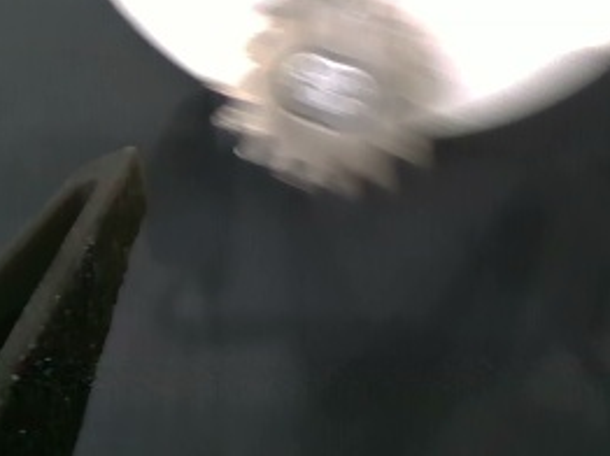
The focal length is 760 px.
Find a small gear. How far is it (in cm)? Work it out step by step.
Location: (336, 89)
Opposite edges: (247, 51), (412, 121)
Size in pixels = √((412 - 247)² + (121 - 51)²) = 179 px
True size ≈ 4.0 cm
Distance = focal length × true size / size in pixels = 760 × 4.0 / 179 = 17.0 cm
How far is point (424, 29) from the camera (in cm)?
16.8
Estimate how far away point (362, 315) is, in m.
0.198
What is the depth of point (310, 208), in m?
0.188
